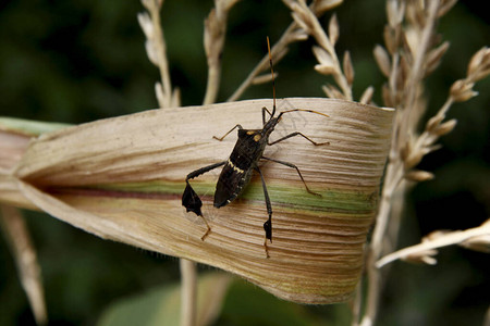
As far as I can tell, the insect near (245, 164) is 4 in from the camera.
Point (237, 179) is at a depth of 4 in.
Point (298, 266) sits 4 in from the camera.
In this image, the depth of point (141, 201) is roughly 5 in.
Relative to the camera, point (279, 228) sits at a depth of 4 in.
Point (141, 201) and point (279, 228) are 1 in apart.
